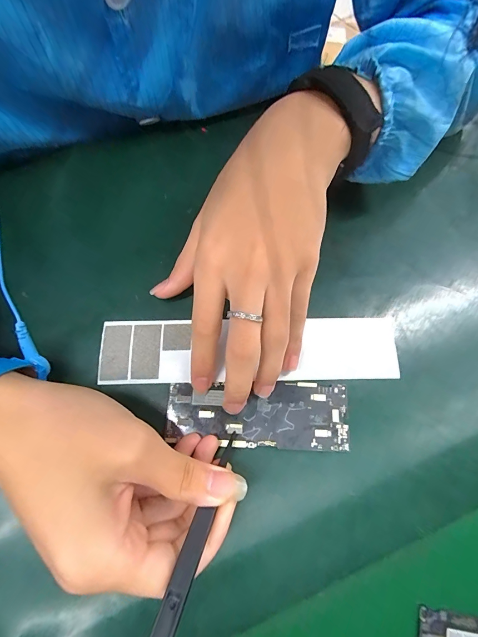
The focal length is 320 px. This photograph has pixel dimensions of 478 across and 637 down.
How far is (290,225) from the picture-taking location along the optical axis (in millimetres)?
190

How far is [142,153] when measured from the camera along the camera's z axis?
0.971 ft

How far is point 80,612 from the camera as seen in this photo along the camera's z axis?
18.0 centimetres

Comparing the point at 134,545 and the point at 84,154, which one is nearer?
the point at 134,545

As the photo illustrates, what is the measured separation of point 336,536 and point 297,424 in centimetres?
7.0

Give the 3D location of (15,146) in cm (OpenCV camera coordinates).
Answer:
(-18.7, -14.4, 26.6)

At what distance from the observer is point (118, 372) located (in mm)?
226

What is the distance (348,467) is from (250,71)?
32.4cm

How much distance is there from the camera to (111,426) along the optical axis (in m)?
0.15

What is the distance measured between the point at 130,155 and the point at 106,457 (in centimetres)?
26.5

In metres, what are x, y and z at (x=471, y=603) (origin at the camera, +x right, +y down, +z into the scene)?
(0.144, 0.178, 0.197)

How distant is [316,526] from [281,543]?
0.96 inches

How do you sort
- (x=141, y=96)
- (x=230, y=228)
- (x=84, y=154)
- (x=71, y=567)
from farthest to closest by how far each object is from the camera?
1. (x=84, y=154)
2. (x=141, y=96)
3. (x=230, y=228)
4. (x=71, y=567)

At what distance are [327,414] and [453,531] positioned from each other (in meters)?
0.10

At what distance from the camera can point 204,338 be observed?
7.99 inches

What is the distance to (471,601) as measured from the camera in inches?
7.77

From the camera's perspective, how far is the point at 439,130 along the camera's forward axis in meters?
0.22

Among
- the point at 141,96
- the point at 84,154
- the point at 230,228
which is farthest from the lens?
the point at 84,154

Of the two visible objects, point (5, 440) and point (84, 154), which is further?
point (84, 154)

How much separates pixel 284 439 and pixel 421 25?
0.932 feet

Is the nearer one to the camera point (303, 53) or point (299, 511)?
point (299, 511)

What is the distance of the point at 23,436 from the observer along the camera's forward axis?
0.488ft

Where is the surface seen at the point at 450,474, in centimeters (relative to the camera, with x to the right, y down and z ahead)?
(14.3, 10.6, 21.4)
